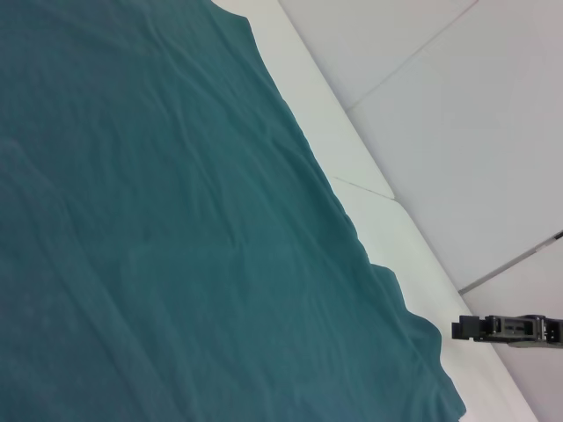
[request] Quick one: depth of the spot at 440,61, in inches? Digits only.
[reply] 34.4
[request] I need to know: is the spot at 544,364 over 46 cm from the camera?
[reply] yes
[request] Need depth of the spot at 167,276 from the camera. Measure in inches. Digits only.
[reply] 13.1
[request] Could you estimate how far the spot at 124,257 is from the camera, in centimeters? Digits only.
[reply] 31.5
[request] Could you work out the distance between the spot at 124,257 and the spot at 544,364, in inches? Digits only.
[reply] 26.2
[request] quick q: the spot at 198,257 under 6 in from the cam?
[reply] no
